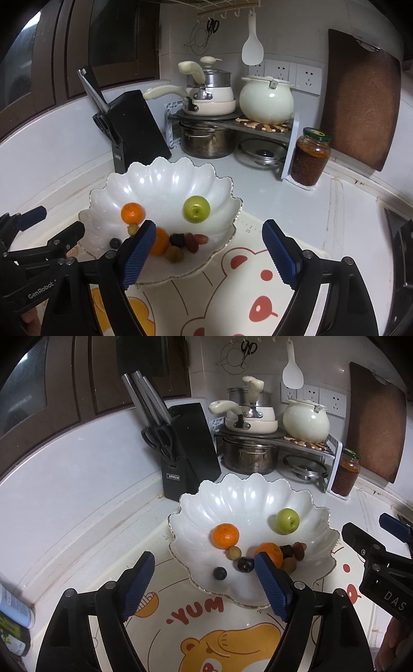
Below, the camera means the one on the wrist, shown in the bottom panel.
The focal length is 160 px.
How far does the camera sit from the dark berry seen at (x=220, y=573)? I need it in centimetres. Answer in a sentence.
The camera sees the dark berry seen at (x=220, y=573) at a depth of 22.1 cm.
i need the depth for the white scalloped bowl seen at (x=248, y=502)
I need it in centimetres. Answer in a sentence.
From where the picture was taken, the white scalloped bowl seen at (x=248, y=502) is about 34.4 cm away.
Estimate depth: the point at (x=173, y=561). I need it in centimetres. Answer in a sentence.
Seen from the camera, the point at (x=173, y=561) lies at a depth of 27.2 cm.
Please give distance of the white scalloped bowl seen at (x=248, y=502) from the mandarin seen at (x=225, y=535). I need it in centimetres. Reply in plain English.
Straight-line distance, the white scalloped bowl seen at (x=248, y=502) to the mandarin seen at (x=225, y=535): 12.5 cm.
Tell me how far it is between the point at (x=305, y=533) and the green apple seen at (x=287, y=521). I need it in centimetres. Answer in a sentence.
The estimated distance from the green apple seen at (x=287, y=521) to the point at (x=305, y=533) is 5.2 cm.
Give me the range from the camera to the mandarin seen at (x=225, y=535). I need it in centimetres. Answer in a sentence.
From the lens, the mandarin seen at (x=225, y=535) is about 25.6 cm away.
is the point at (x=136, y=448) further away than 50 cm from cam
no
